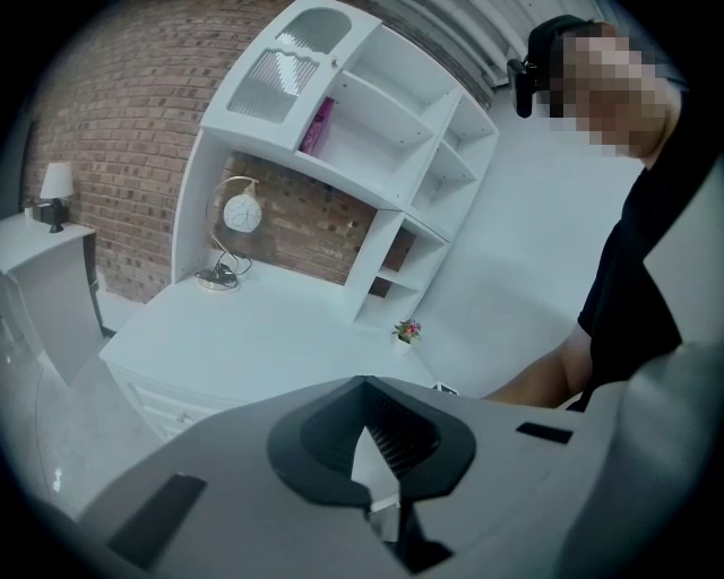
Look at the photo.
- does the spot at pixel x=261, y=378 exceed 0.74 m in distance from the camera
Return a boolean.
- false
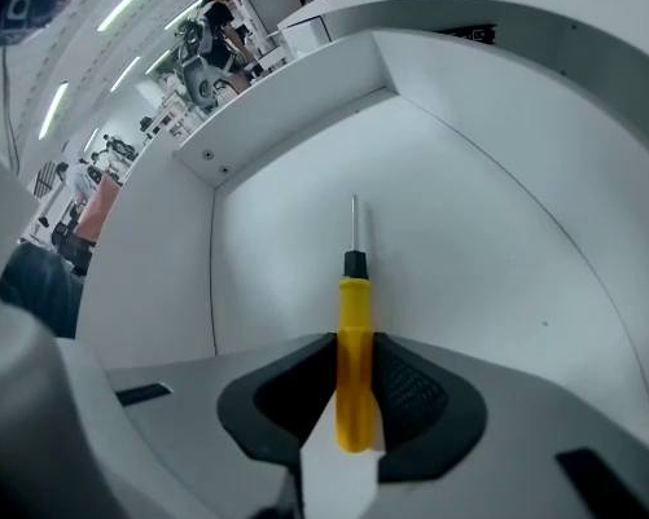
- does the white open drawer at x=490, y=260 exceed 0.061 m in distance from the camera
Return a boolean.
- true
